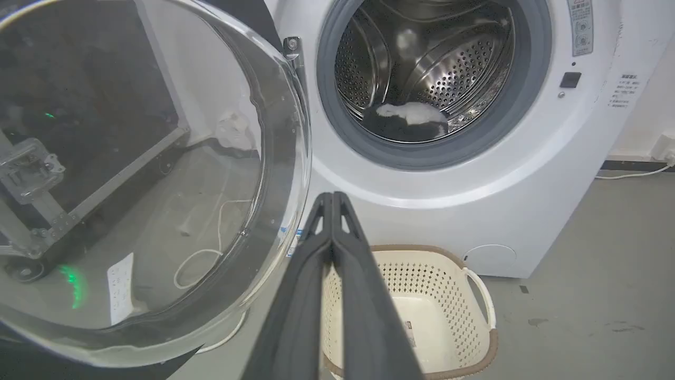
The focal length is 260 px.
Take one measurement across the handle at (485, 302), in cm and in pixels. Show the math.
Real size ≈ 9.4 cm
Opposite edges: (470, 269), (495, 322)
Apparent size = √((495 − 470)² + (322 − 269)²) = 59 px
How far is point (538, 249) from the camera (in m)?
0.532
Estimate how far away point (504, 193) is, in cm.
46.2
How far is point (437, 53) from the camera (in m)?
0.646
